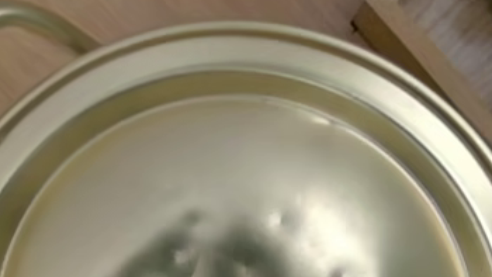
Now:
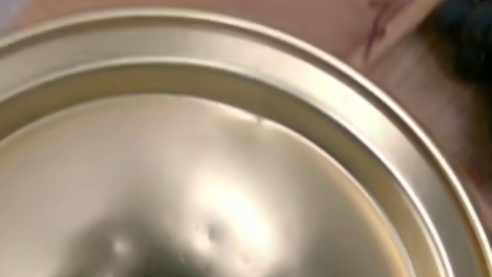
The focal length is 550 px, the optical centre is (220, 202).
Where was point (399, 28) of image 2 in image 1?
out of view
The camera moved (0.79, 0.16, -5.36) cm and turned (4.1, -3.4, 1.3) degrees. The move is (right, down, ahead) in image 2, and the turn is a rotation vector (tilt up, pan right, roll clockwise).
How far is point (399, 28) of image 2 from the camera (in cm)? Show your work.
Same point in image 1: out of view, so can't triangulate
Depth ~ 24.3 cm
